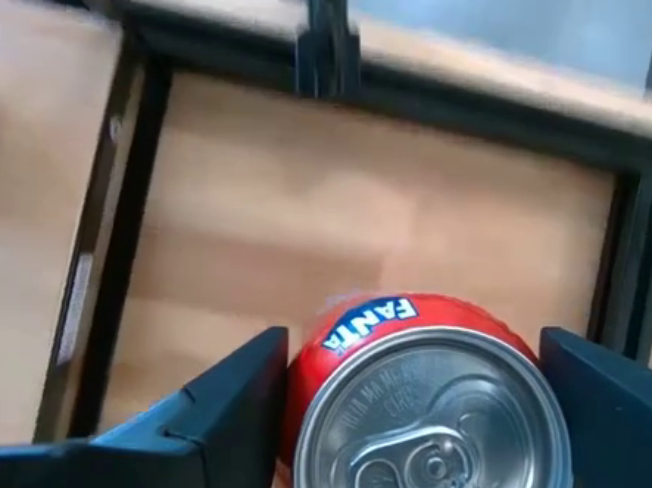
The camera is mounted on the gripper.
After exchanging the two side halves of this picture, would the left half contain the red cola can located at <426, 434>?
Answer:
Yes
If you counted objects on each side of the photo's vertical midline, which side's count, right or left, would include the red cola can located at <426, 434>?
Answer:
Right
